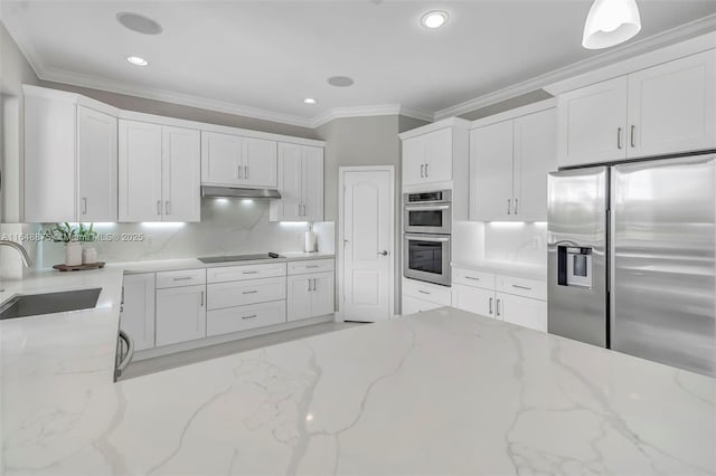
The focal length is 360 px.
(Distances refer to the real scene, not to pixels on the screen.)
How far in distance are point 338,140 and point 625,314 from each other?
3491mm

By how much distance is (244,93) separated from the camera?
399 cm

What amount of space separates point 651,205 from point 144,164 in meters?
4.21

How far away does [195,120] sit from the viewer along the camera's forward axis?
4.17 meters

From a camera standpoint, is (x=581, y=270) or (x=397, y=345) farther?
(x=581, y=270)

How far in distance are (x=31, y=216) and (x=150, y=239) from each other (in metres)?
1.10

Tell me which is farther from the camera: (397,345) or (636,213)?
(636,213)

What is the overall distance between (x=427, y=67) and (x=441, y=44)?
442 millimetres

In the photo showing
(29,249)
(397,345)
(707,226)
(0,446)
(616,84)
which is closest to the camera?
(0,446)

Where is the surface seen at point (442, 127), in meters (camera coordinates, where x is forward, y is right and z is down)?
(3.89, 0.91, -1.18)

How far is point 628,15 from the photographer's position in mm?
1096

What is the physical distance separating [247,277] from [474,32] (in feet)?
10.3

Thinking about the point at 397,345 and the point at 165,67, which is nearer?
the point at 397,345

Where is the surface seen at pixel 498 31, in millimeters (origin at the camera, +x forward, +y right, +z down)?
(2725, 1055, -1551)

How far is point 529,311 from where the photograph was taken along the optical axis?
10.3 ft

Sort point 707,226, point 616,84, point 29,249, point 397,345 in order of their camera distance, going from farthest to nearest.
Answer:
point 29,249, point 616,84, point 707,226, point 397,345

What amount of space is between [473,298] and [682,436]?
2.98 m

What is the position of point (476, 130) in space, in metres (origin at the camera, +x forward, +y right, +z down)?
(3.86, 1.26, -1.15)

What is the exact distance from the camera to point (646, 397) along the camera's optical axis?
812 millimetres

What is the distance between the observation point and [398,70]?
3430 millimetres

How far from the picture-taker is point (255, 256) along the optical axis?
14.5 feet

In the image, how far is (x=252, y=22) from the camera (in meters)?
2.62

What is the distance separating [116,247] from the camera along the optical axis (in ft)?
12.2
